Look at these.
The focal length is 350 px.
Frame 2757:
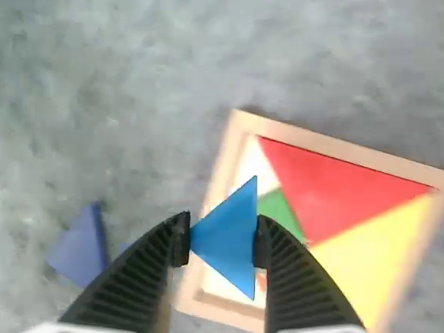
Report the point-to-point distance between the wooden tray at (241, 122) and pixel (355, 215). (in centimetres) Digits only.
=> 8.5
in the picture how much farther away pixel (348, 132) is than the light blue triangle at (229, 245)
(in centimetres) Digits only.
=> 7.7
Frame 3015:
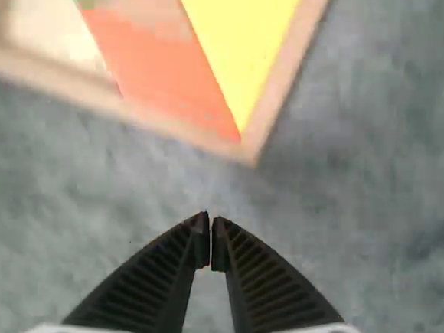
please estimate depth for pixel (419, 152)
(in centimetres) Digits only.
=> 16.1
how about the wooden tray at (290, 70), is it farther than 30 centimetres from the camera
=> no
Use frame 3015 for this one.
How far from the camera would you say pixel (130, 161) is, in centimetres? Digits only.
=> 17.0
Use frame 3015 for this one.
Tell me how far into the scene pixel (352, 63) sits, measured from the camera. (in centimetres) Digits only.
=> 14.8
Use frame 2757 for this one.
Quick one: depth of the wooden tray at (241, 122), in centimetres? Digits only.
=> 20.2
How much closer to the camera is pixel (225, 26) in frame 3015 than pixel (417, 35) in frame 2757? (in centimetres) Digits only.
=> 3.5
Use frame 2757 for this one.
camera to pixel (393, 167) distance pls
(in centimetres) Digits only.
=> 19.5
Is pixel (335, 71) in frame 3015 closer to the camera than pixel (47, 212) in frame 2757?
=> yes
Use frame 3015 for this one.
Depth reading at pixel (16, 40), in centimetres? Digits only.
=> 14.9
